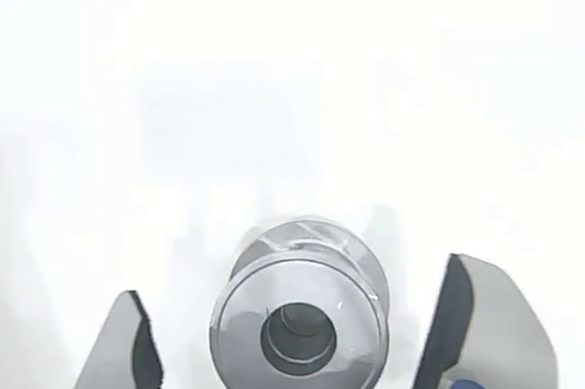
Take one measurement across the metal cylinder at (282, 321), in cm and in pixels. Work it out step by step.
Physical size ≈ 4.5 cm
Edges: (211, 321), (387, 321)
Size in pixels = 387 − 211 = 176 px
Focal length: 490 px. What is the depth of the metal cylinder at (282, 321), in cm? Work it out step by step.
Distance from the camera = focal length × physical size ÷ size in pixels = 490 × 4.5 ÷ 176 = 12.5 cm
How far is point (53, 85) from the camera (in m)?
0.18
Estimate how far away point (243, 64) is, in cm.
17.2
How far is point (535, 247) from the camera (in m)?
0.18
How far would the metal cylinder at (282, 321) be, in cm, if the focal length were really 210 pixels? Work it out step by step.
Distance from the camera = focal length × physical size ÷ size in pixels = 210 × 4.5 ÷ 176 = 5.4 cm
